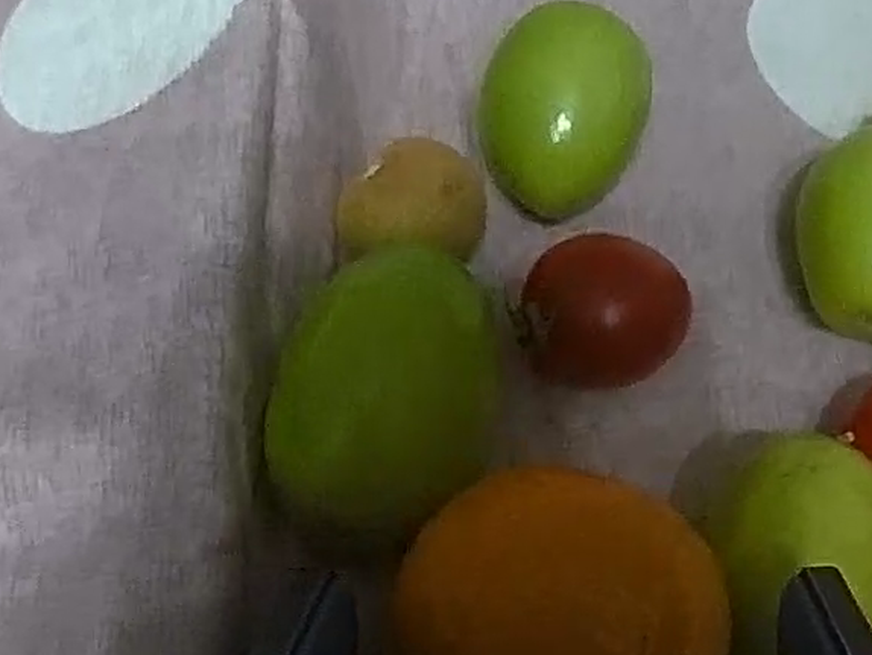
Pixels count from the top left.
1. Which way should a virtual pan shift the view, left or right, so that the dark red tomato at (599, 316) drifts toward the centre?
Right.
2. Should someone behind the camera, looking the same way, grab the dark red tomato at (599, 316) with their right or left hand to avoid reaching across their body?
Right.
